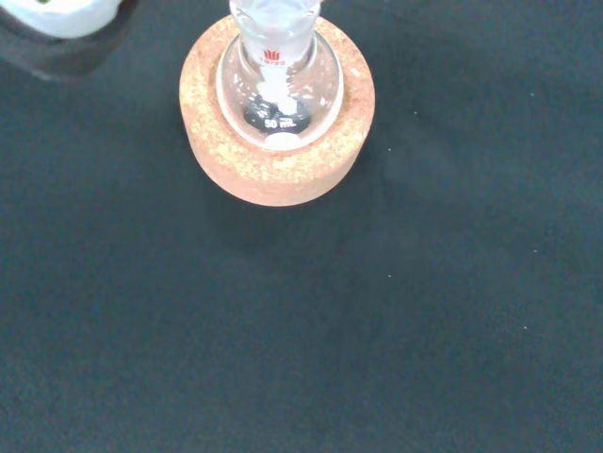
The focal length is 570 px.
What is the distance between the camera and pixel (404, 257)? [cm]
Somewhere near 24.7 cm.
What is the distance between the camera and pixel (89, 202)? [cm]
Roughly 24.0 cm from the viewpoint.
I wonder if pixel (501, 71) is further away from the camera than pixel (36, 423). (yes/no)
Yes
What's the range from the camera to pixel (129, 241)? [cm]
I'd say 23.7 cm.
What distance is pixel (278, 245) from the camera at? [cm]
It's 24.3 cm away.
please estimate depth for pixel (217, 226)
[cm]
I'd estimate 24.2 cm.
